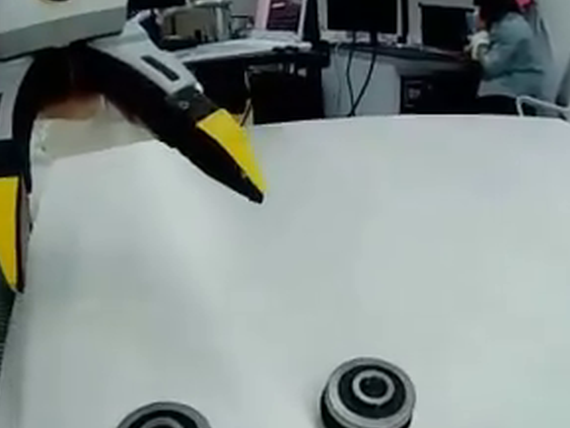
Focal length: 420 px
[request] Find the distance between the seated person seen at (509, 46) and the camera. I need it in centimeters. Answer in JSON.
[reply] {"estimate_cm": 179.9}
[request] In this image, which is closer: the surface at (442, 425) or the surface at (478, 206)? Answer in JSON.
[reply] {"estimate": "surface at (442, 425)"}
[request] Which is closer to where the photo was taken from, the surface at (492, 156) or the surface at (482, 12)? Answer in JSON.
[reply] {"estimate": "surface at (492, 156)"}
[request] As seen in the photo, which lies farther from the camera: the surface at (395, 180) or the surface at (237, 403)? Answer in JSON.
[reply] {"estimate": "surface at (395, 180)"}
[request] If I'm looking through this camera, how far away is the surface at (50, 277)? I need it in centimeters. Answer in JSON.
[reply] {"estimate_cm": 26.8}
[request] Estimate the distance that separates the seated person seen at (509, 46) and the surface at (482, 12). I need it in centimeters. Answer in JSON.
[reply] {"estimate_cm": 30.4}
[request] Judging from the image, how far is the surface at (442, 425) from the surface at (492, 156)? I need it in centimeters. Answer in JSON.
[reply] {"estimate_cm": 47.9}
